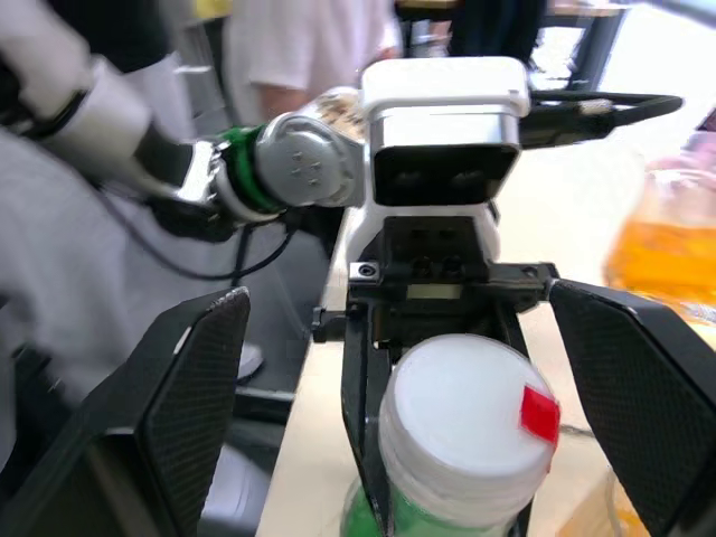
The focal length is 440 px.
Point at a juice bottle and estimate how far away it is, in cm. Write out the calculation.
Location: (454, 442)
Edge pixels: (379, 435), (557, 435)
Apparent size = 557 - 379 = 178 px
Physical size ≈ 3.7 cm
Distance = focal length × physical size / apparent size = 440 × 3.7 / 178 = 9.1 cm
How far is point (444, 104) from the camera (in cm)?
11.4
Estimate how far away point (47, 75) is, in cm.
22.9
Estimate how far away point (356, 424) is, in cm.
12.4
